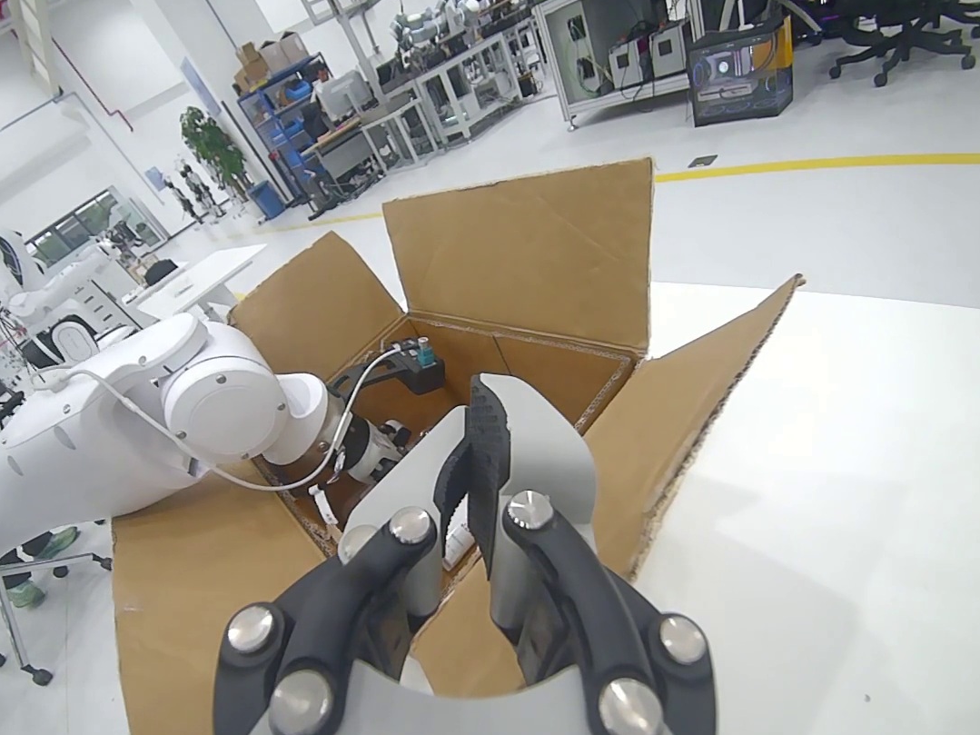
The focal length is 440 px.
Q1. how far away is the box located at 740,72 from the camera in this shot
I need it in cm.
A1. It's roughly 219.0 cm from the lens.

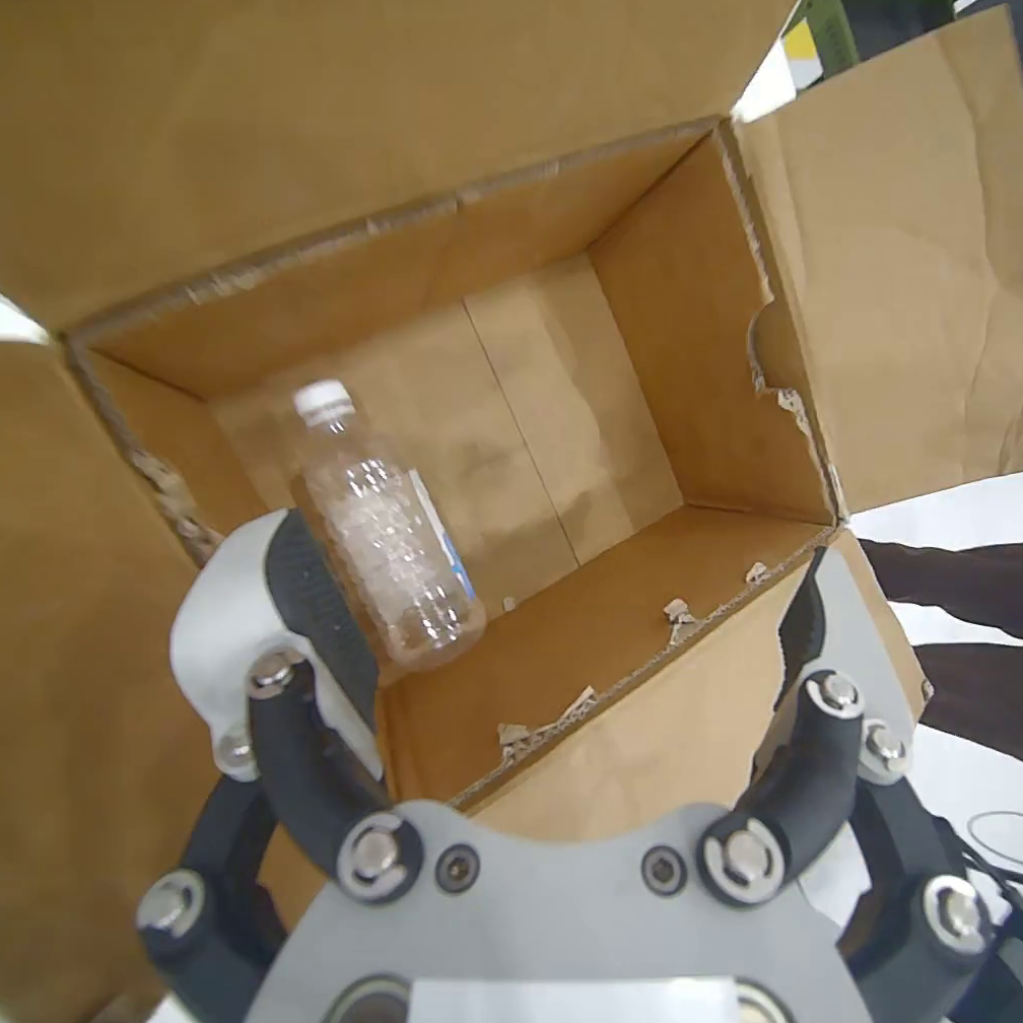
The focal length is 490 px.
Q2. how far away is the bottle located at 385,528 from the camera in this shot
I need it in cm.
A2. It's roughly 29.2 cm from the lens.

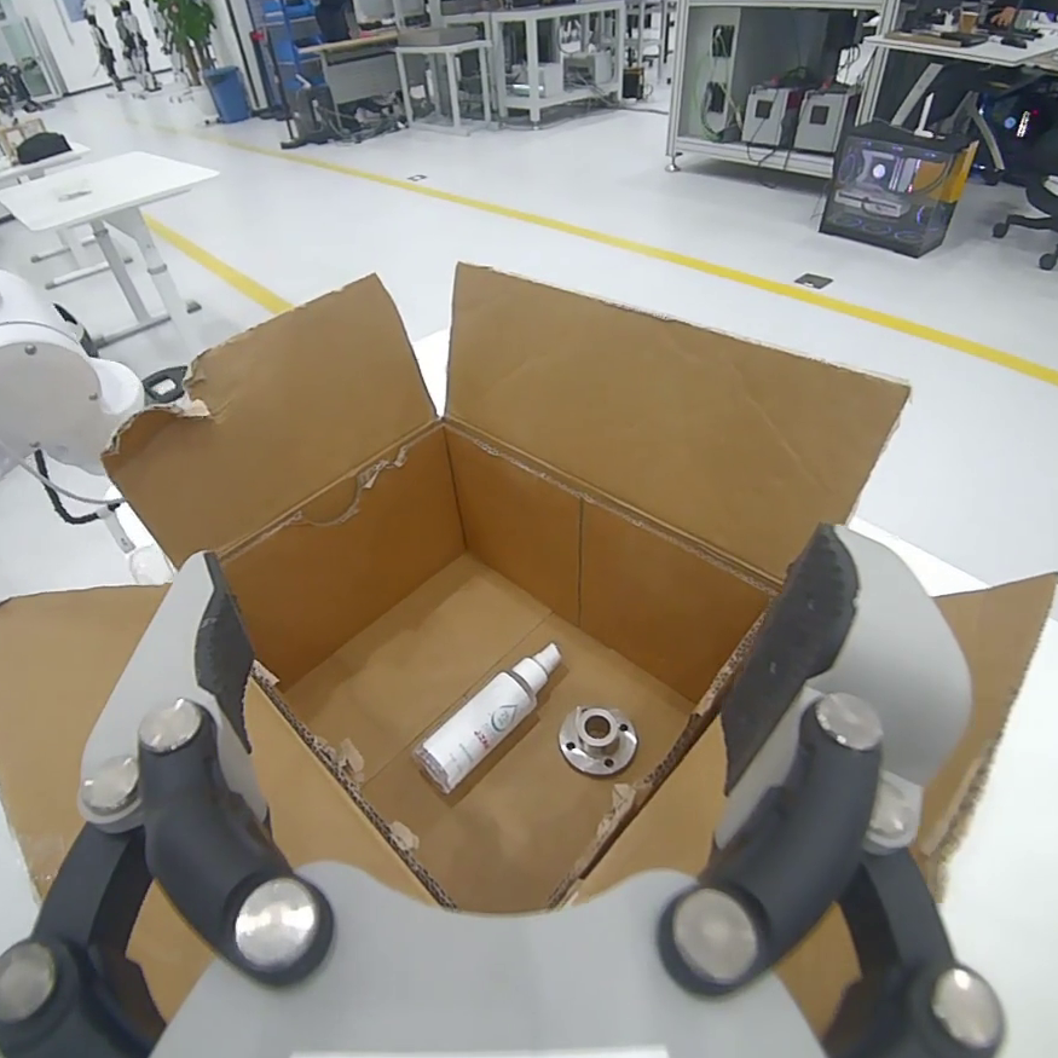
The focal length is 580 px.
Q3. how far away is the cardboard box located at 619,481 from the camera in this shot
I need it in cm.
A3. It's roughly 39.0 cm from the lens.

